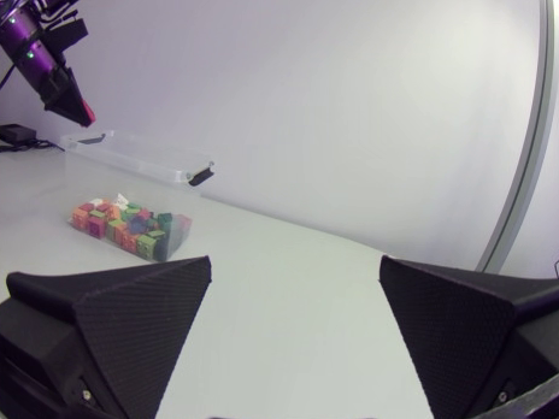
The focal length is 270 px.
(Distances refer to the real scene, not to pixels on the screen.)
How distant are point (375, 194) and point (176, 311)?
767mm

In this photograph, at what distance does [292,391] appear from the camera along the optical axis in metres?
0.276

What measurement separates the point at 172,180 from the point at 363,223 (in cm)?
60.1

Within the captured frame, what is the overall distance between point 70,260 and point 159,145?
301mm

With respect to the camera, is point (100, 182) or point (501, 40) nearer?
point (100, 182)

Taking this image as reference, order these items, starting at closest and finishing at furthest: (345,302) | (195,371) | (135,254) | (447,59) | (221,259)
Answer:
(195,371) < (135,254) < (345,302) < (221,259) < (447,59)

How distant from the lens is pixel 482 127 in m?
0.668

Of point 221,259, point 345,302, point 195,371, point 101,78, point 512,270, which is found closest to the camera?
point 195,371

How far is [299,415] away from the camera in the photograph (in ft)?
0.799

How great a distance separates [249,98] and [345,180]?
35.9cm

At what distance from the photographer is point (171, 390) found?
0.772 ft

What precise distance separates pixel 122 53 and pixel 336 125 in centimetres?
75.7

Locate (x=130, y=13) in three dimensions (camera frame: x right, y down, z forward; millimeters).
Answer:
(-529, -653, 656)

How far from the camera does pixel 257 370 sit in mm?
299

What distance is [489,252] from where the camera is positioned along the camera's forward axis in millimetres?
569

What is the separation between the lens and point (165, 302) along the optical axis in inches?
2.82

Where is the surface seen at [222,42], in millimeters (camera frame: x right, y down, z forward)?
(-175, -480, 678)

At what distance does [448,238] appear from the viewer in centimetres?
79.2

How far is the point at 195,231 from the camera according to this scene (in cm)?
60.0

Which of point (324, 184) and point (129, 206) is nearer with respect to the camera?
point (129, 206)

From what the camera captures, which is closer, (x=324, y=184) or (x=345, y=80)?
(x=345, y=80)

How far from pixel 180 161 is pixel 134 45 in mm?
543

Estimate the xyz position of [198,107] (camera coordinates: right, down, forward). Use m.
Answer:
(-0.244, -0.296, 0.745)
